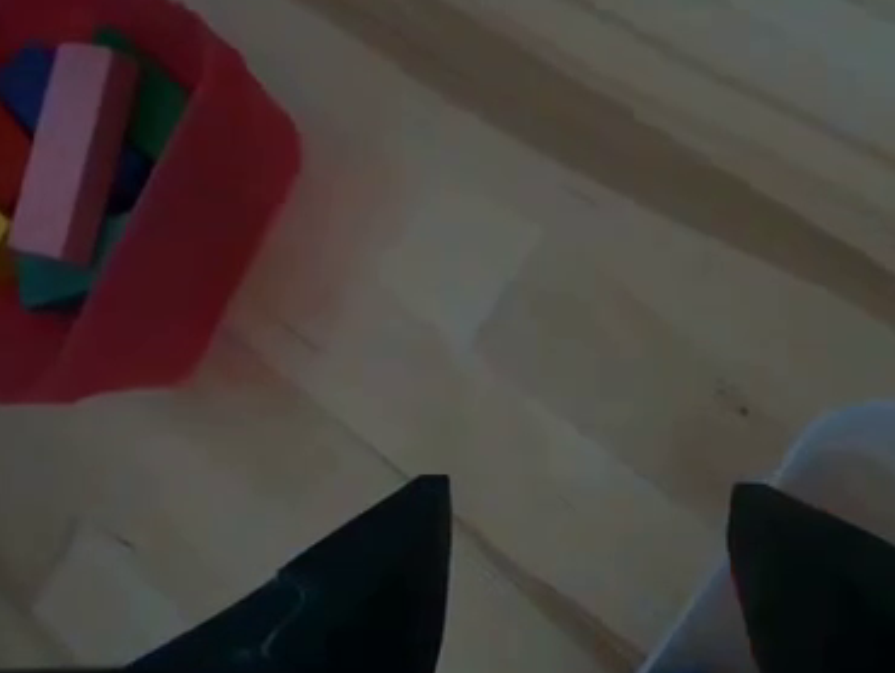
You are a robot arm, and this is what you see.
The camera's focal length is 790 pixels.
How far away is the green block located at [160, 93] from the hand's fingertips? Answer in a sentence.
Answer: It's 9.9 inches.
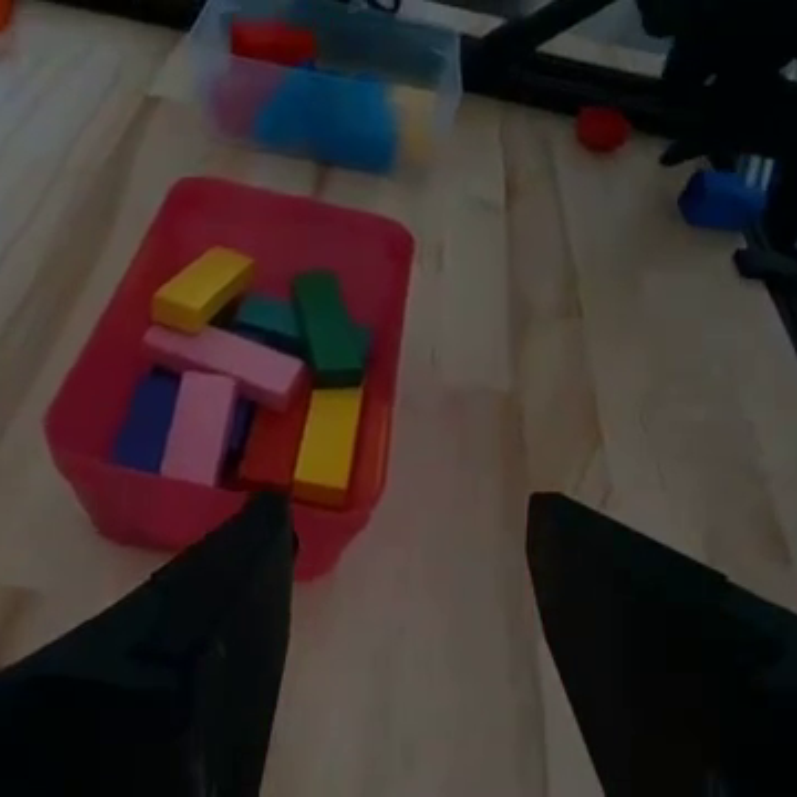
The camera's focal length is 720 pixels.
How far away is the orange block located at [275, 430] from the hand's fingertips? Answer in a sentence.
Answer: It's 9.2 inches.
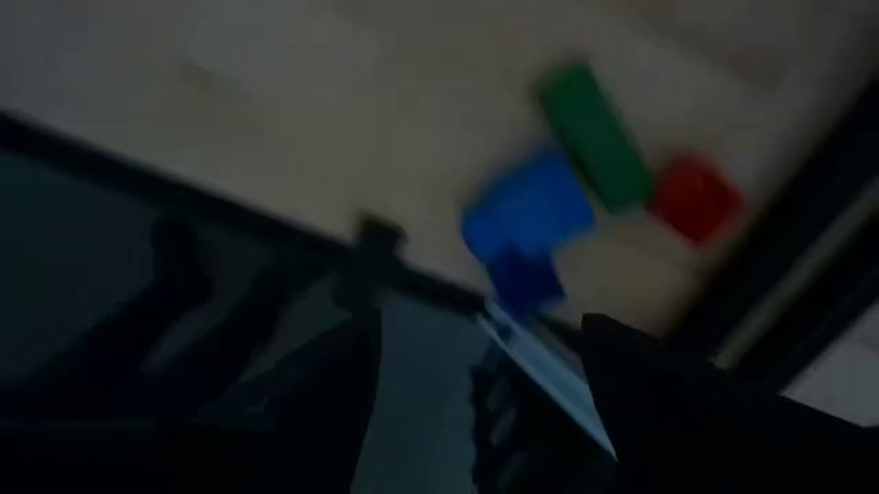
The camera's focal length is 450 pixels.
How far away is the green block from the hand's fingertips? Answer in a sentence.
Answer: It's 5.0 inches.
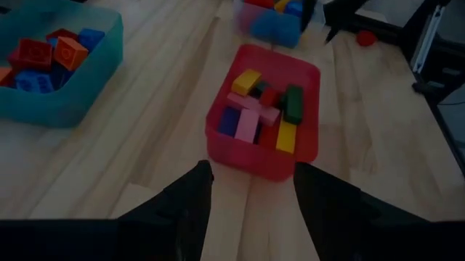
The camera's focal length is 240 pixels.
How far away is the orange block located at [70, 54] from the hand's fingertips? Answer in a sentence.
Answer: It's 12.6 inches.
